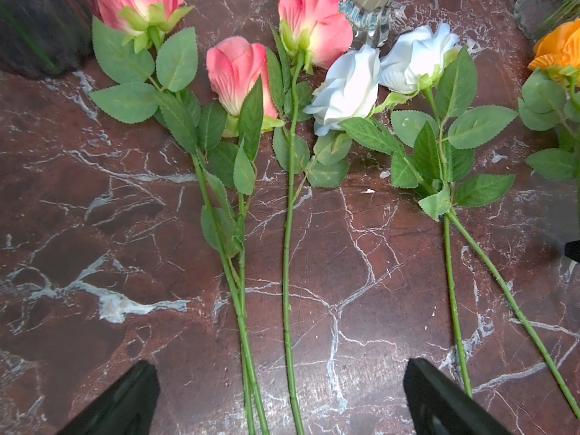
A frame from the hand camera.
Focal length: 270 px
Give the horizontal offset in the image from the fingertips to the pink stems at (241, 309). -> left: 3 cm
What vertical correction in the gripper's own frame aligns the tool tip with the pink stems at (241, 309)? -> down: 7 cm
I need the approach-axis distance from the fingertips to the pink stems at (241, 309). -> 10 cm
